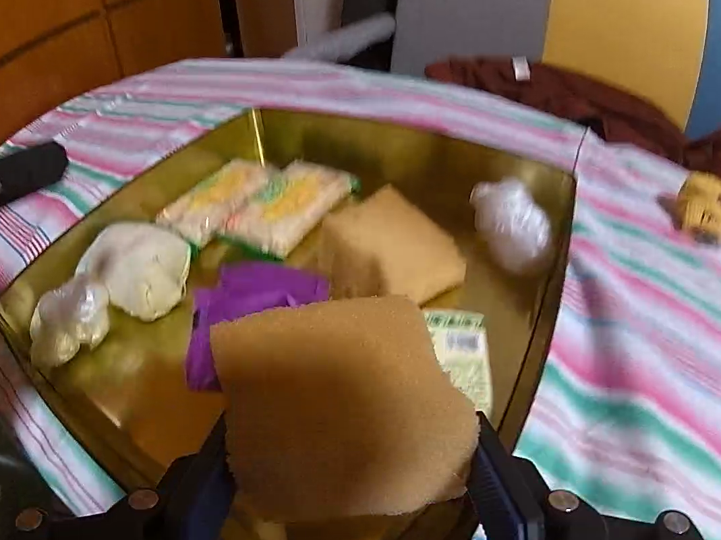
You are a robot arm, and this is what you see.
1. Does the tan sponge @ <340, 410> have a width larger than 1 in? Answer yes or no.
Yes
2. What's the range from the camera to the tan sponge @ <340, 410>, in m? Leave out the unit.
0.099
